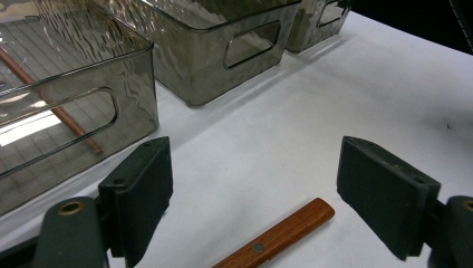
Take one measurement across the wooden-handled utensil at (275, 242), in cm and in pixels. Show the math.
Actual size ≈ 1.4 cm
Edge pixels: (268, 231), (281, 251)
Apparent size = √((281 − 268)² + (251 − 231)²) = 24 px
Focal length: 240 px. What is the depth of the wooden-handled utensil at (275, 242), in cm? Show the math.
Depth = focal length × actual size ÷ apparent size = 240 × 1.4 ÷ 24 = 14.0 cm
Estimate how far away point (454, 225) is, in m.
0.06
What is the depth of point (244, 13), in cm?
31.8
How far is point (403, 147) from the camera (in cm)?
23.6
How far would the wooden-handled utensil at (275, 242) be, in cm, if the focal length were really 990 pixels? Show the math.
Depth = focal length × actual size ÷ apparent size = 990 × 1.4 ÷ 24 = 57.8 cm
